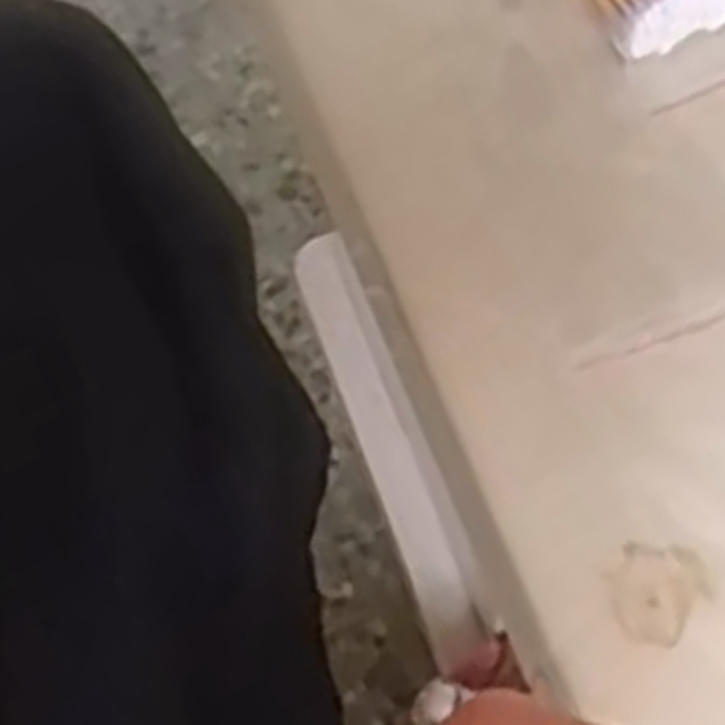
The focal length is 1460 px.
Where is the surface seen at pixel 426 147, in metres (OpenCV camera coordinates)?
(0.023, -0.077, 0.517)

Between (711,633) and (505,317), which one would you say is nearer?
(711,633)

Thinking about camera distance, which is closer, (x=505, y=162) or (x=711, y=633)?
(x=711, y=633)

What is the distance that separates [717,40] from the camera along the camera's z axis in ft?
1.722

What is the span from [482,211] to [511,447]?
0.303 feet

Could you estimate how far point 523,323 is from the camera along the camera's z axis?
478 millimetres

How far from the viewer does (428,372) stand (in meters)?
0.471

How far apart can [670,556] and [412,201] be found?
5.99 inches

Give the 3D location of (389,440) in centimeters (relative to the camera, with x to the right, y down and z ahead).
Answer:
(1.5, 4.2, 79.0)

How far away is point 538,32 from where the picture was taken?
538mm

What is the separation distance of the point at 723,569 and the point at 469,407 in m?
0.093

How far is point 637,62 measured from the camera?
51.9 cm

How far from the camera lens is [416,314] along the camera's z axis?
0.484 m

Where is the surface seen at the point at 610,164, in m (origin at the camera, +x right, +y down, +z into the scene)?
(0.088, -0.070, 0.509)

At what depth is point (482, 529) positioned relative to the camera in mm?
451

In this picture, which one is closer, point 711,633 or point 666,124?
point 711,633

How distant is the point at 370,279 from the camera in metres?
0.494

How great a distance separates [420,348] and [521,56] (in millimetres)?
130

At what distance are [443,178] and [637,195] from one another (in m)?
0.069

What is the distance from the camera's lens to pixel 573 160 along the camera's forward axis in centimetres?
51.2
